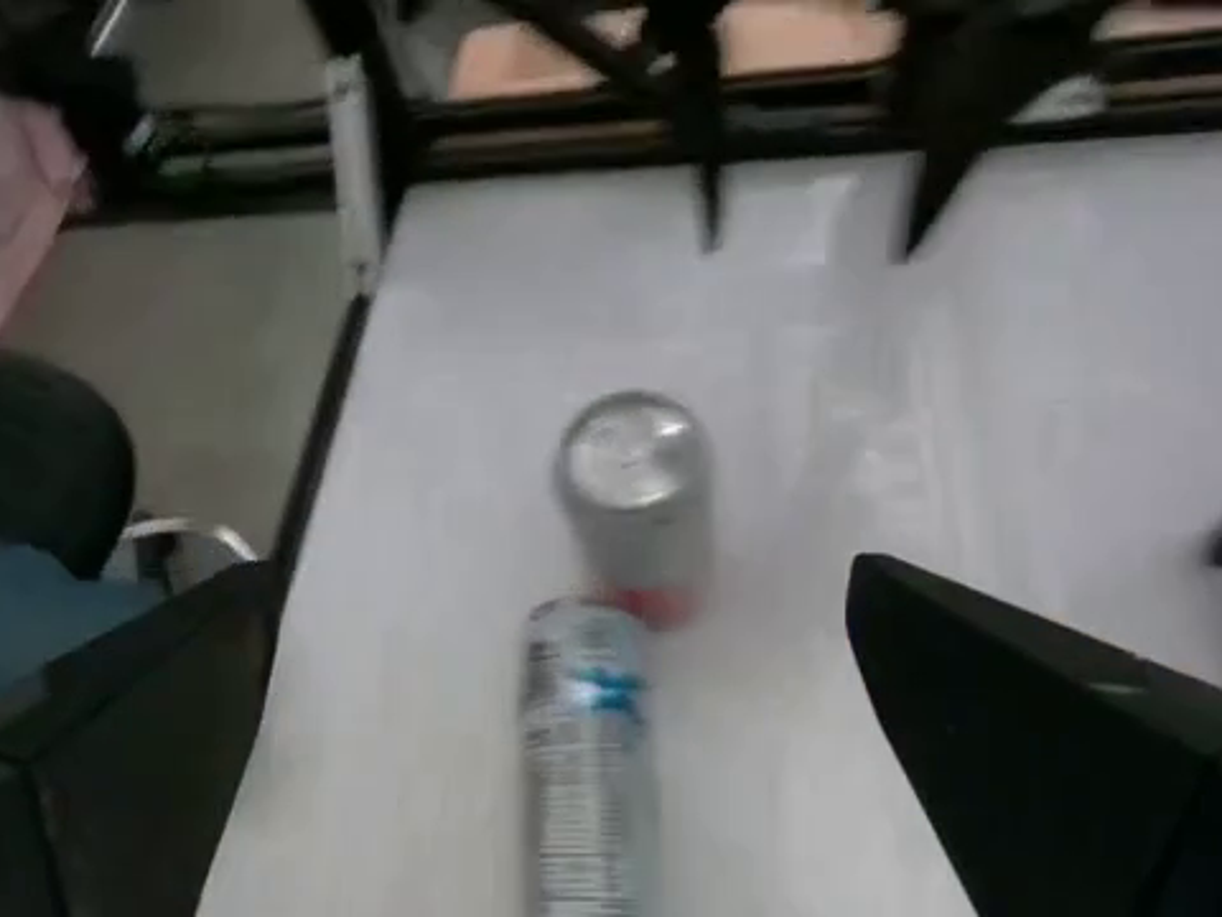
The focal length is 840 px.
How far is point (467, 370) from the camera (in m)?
0.532
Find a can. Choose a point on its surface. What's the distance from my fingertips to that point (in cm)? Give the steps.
Where the fingertips would meet: pixel (580, 601), depth ≈ 10.9 cm
Can: pixel (632, 457), depth ≈ 32.8 cm
Ahead = object depth - fingertip depth = 32.8 - 10.9 = 21.9 cm
Right of the fingertips ≈ 4.2 cm
Down from the fingertips ≈ -1.9 cm
Distance = √(ahead² + right² + down²) = √(21.9² + 4.2² + (-1.9)²) = 22.4 cm
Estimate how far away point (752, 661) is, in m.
0.398
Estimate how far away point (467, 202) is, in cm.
61.3
